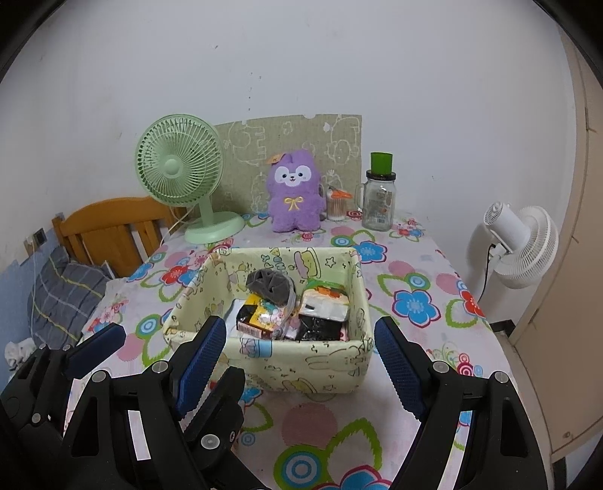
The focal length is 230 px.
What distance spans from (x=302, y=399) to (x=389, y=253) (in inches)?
13.40

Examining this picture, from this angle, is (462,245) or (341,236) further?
(462,245)

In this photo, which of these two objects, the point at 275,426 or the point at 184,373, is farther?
the point at 275,426

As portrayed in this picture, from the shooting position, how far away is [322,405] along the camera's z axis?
0.699 ft

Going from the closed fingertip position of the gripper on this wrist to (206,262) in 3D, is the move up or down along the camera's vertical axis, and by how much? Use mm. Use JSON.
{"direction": "up", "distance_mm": 32}

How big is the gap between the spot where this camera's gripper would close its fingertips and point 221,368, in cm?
13.0

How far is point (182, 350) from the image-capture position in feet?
0.269

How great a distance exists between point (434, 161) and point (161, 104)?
851 millimetres

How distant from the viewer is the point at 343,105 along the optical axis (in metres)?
0.513

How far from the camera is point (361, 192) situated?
63.9cm

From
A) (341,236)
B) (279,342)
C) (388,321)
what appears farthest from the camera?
(341,236)

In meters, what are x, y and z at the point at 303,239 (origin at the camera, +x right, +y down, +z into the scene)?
(0.008, -0.042, 0.525)

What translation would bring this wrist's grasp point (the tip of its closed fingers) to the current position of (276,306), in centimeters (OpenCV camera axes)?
(-2.9, 2.1, 14.4)

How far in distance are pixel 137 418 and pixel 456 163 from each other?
0.916 meters

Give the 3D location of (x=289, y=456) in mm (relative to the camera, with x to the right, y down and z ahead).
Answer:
(-10, 192, 164)

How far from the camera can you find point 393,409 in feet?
0.643

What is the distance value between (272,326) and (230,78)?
63.7 cm

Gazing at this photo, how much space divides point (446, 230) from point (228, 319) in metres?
0.719

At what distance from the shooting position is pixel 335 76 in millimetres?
468

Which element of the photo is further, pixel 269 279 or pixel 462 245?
pixel 462 245

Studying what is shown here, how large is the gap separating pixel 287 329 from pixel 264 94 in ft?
1.923

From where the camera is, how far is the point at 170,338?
18.2cm

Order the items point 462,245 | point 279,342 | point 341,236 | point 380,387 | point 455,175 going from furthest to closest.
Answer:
point 462,245 > point 455,175 > point 341,236 > point 380,387 > point 279,342

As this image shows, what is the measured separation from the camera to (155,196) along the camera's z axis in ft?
1.489

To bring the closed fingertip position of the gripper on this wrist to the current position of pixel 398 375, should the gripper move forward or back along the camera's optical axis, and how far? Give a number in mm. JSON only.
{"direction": "back", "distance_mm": 47}

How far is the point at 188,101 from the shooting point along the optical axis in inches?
20.03

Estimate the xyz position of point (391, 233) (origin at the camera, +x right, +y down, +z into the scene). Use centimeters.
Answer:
(22.1, -6.0, 52.8)
